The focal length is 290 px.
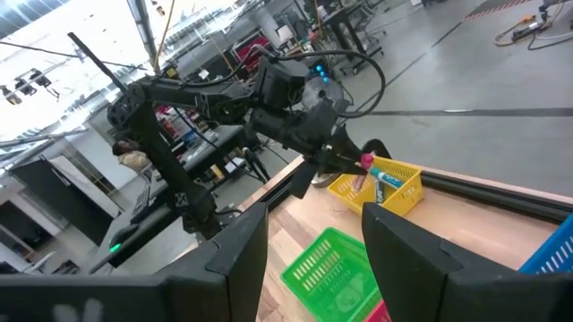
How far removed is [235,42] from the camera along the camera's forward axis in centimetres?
434.4

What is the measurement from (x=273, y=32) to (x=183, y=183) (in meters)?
4.282

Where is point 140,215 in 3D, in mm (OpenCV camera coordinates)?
(-602, 213, 1172)

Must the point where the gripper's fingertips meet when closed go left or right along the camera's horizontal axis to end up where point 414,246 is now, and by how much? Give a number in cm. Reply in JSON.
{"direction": "right", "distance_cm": 2.0}

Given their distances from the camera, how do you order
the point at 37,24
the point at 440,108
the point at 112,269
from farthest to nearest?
the point at 37,24 → the point at 440,108 → the point at 112,269

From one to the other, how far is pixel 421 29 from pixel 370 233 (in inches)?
204.65

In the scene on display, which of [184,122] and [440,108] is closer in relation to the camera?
[184,122]

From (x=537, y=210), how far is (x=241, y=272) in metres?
0.413

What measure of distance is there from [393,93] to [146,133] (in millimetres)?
3092

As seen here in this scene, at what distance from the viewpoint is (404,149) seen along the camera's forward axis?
2225mm

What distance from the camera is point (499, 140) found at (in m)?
1.721

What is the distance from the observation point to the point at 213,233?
717 mm

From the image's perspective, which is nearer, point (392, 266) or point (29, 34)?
point (392, 266)

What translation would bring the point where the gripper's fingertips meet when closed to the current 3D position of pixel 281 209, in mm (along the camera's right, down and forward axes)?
(-27, 101, 627)

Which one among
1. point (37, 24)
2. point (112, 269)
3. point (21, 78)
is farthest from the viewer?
point (21, 78)

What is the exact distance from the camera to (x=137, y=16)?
3.421 metres

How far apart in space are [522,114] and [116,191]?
4.623 m

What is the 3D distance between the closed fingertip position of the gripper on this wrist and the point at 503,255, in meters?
0.344

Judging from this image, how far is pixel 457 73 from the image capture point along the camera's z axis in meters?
2.726

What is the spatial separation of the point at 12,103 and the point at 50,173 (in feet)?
3.623

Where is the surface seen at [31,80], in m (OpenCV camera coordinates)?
(-3.213, -1.038, 3.591)

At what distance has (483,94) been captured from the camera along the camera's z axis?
2.208 m

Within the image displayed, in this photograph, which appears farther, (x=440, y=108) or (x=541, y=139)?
(x=440, y=108)

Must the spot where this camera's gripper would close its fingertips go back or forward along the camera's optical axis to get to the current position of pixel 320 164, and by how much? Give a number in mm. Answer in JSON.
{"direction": "forward", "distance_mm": 344}

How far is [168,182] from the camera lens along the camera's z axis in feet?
2.098

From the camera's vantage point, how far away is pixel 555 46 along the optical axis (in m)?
2.163

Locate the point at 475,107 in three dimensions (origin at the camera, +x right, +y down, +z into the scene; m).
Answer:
(1.387, -0.406, 2.120)
